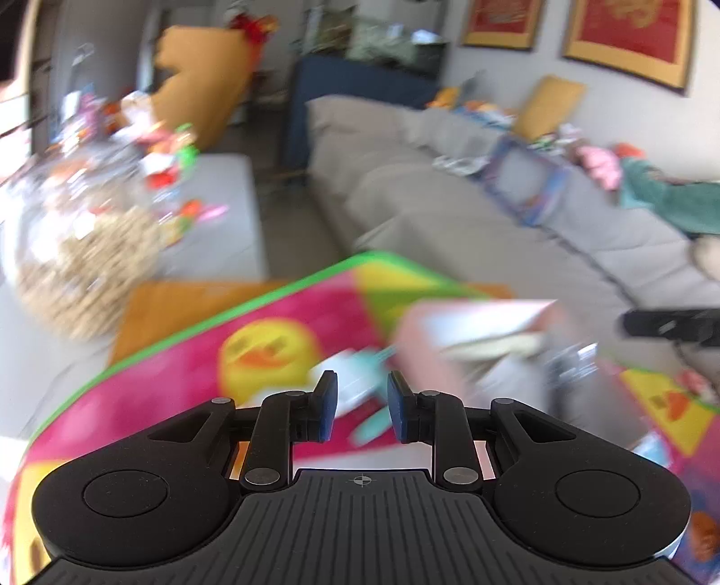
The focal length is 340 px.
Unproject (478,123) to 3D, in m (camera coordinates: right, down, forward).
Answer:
(0.589, -0.867, 1.466)

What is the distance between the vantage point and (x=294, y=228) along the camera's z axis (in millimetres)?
1596

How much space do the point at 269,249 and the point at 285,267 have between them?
145 millimetres

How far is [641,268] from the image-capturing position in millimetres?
765

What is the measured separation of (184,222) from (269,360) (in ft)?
1.780

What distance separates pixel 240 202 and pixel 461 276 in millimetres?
594

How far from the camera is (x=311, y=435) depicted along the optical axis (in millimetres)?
101

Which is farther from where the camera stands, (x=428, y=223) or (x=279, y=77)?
(x=279, y=77)

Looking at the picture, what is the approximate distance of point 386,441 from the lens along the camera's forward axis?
0.812 ft

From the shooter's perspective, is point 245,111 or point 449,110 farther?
point 245,111

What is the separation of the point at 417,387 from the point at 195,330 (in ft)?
0.682

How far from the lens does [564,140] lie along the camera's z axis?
3.518ft

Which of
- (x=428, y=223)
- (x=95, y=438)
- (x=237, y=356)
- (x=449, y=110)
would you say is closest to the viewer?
(x=95, y=438)

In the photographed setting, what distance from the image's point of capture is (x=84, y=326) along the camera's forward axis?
0.332m

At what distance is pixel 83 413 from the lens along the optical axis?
19.0cm

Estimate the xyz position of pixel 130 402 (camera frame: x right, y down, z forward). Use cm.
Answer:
(-18.1, 8.4, 21.0)

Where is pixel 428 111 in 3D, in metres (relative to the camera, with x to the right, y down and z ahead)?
(0.410, -1.126, 1.813)

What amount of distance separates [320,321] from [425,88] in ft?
7.220

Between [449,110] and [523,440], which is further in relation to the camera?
[449,110]

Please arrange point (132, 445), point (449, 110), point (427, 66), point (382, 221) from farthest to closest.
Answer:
point (427, 66) > point (449, 110) > point (382, 221) > point (132, 445)

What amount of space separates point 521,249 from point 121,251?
0.924 metres

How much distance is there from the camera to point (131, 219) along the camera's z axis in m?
0.388

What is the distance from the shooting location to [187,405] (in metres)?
0.226
